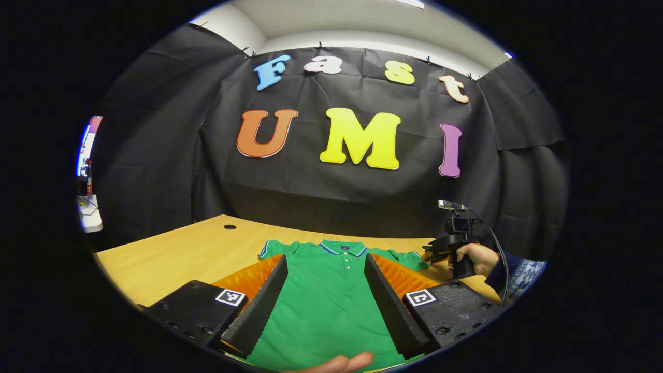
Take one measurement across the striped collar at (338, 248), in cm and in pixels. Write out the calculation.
True size ~ 14.6 cm
Opposite edges: (321, 247), (366, 250)
Size in pixels = sqrt((366 - 321)**2 + (250 - 247)**2) = 45 px
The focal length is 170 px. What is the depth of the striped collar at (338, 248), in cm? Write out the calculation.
Depth = focal length * true size / size in pixels = 170 * 14.6 / 45 = 55.2 cm
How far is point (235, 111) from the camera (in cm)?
68.7
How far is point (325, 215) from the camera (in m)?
0.688
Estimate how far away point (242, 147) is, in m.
0.695
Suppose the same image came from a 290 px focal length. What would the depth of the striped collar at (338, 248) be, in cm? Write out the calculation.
Depth = focal length * true size / size in pixels = 290 * 14.6 / 45 = 94.1 cm
